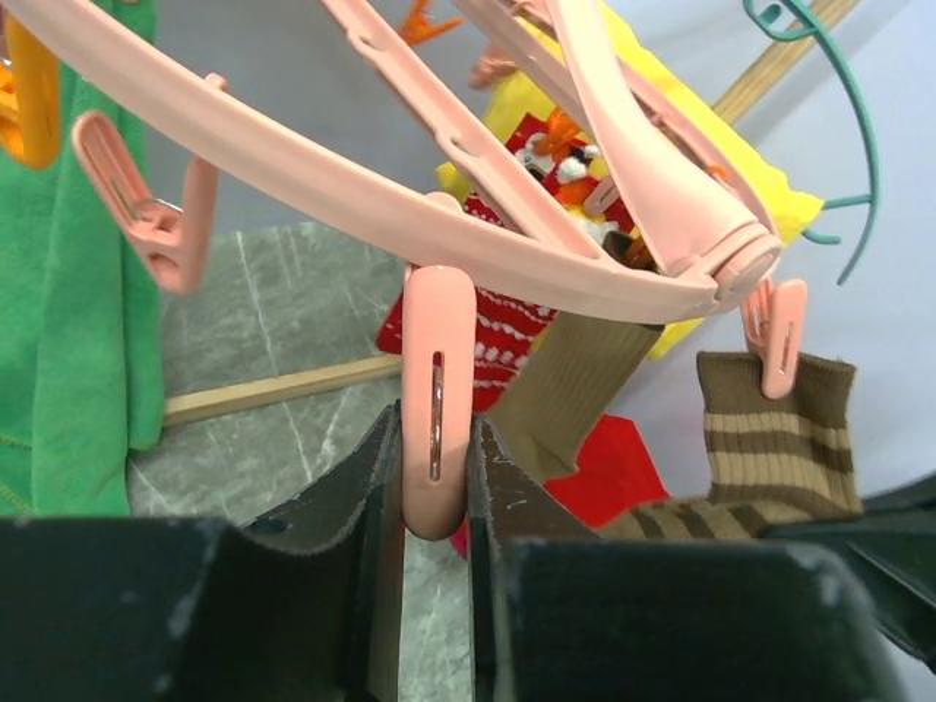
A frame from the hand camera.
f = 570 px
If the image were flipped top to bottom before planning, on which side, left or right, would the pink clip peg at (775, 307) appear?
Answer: Right.
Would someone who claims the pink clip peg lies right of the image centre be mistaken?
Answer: No.
